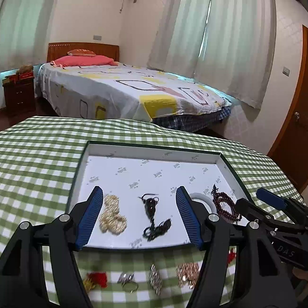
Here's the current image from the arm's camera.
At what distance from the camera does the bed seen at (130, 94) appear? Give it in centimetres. 51.0 centimetres
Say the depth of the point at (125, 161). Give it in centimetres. 30.6 centimetres
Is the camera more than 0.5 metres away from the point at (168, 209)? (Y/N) N
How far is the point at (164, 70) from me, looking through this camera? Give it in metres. 1.808 metres
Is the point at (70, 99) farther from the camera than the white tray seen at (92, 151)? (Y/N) Y
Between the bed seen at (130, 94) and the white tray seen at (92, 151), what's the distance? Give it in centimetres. 31.1 centimetres
